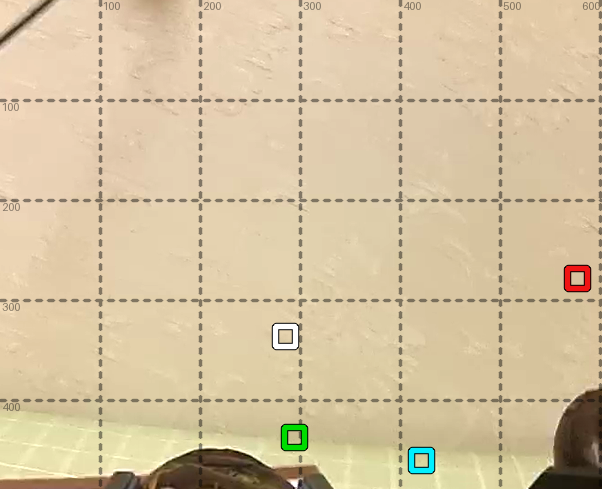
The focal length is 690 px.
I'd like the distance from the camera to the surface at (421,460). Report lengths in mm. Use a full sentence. The camera sees the surface at (421,460) at a depth of 566 mm.
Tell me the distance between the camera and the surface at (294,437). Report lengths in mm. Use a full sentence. The camera is separated from the surface at (294,437) by 621 mm.
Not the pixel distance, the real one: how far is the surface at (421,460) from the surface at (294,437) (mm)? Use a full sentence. Going straight from the surface at (421,460) to the surface at (294,437) covers 124 mm.
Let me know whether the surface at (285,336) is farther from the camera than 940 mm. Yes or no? no
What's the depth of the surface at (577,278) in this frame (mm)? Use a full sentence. The surface at (577,278) sits 582 mm from the camera.
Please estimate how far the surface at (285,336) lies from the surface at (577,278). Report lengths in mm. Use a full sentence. The distance of the surface at (285,336) from the surface at (577,278) is about 271 mm.
